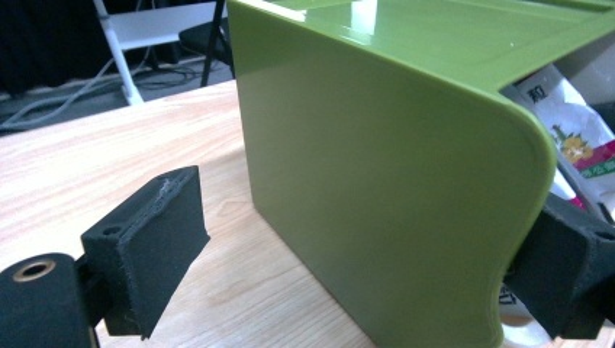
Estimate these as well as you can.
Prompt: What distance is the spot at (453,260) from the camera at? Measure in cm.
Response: 8.7 centimetres or so.

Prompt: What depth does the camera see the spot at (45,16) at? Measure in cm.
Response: Depth: 147.0 centimetres.

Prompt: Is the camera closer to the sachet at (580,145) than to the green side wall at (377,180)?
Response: No

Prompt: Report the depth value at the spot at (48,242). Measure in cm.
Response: Roughly 19.1 centimetres.

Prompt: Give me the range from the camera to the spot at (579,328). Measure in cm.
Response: 6.0 centimetres.

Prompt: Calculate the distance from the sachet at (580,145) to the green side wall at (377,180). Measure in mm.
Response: Just about 122 millimetres.

